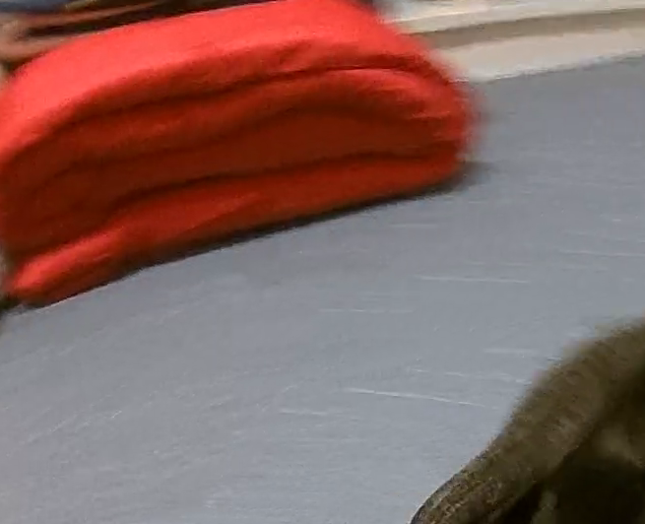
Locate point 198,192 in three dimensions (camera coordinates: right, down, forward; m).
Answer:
(-0.137, -0.078, 0.798)

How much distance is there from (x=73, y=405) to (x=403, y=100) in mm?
457

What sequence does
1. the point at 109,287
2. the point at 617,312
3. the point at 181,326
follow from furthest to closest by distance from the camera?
the point at 109,287 → the point at 181,326 → the point at 617,312

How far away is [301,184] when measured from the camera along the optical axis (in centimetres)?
81.3

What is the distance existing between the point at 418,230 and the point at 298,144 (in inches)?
6.37

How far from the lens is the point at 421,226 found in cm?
75.4

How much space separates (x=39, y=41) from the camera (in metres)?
0.802

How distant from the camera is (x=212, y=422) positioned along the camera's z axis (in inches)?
19.94

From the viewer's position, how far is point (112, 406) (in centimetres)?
55.3

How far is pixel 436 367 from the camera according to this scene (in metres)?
0.508

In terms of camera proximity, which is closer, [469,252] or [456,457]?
[456,457]

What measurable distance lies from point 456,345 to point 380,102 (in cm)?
33.8

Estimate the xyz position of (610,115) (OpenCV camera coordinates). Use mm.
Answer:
(424, -232, 1037)

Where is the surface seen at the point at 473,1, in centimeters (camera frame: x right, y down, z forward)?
(30.0, -56.1, 147.1)

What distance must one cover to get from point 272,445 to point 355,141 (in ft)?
1.390

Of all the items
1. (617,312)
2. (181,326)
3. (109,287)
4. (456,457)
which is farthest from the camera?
(109,287)

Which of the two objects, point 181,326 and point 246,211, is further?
point 246,211

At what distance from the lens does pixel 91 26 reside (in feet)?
2.649

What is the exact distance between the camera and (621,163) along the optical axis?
0.826 metres

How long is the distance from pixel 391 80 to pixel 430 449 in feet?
1.505

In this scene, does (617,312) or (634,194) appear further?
(634,194)

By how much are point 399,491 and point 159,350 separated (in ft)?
0.968

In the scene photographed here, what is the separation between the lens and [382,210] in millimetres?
824
